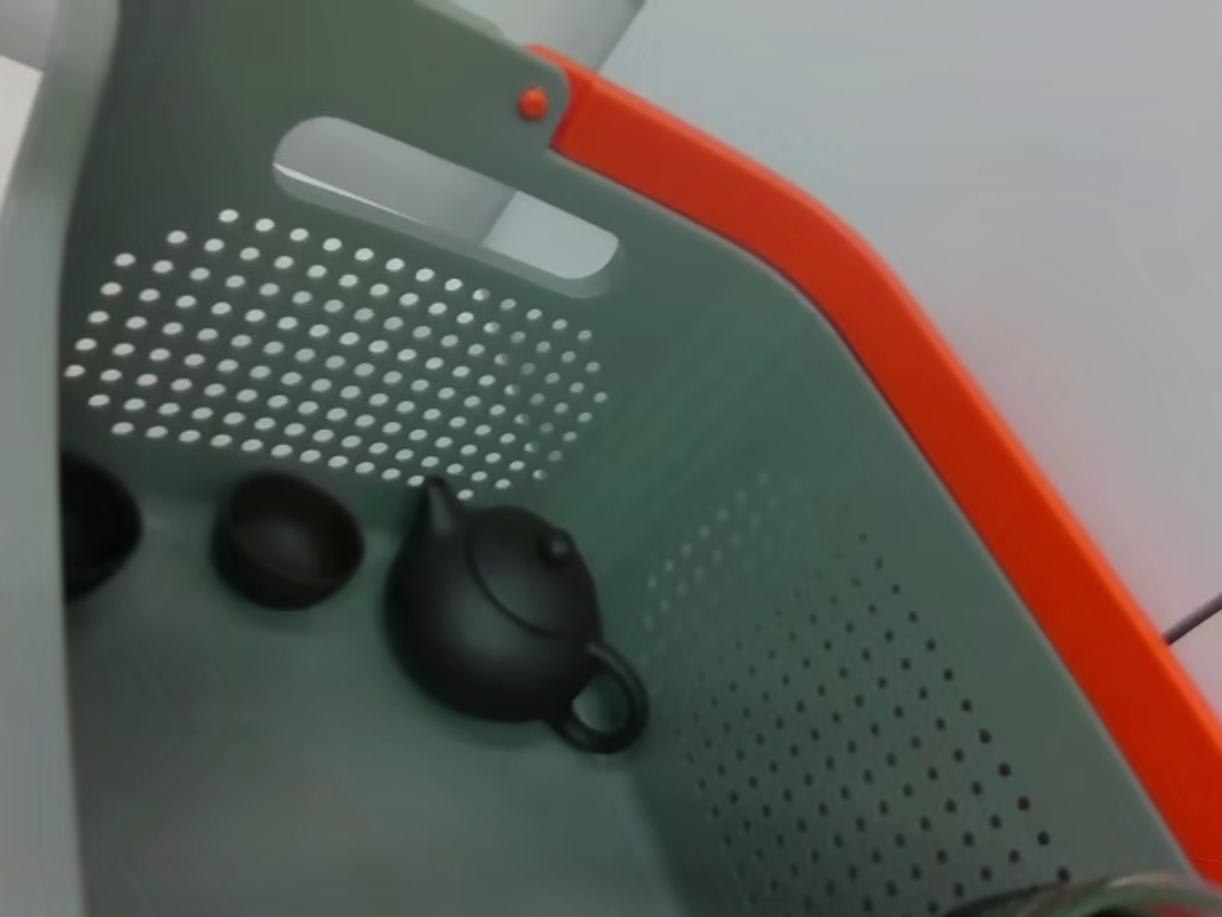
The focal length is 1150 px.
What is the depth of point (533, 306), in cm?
35.6
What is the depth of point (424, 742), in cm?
36.7
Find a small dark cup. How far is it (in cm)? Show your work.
Pixel: (289, 541)
Endpoints: (218, 508), (348, 578)
Size in the image = √((348 - 218)² + (578 - 508)²) = 148 px
True size ≈ 4.5 cm
Depth = focal length × true size / size in the image = 1150 × 4.5 / 148 = 35.0 cm
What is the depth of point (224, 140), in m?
0.279
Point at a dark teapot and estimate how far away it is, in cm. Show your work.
Pixel: (501, 627)
Endpoints: (390, 573), (621, 657)
Size in the image = √((621 - 390)² + (657 - 573)²) = 246 px
True size ≈ 8.5 cm
Depth = focal length × true size / size in the image = 1150 × 8.5 / 246 = 39.7 cm
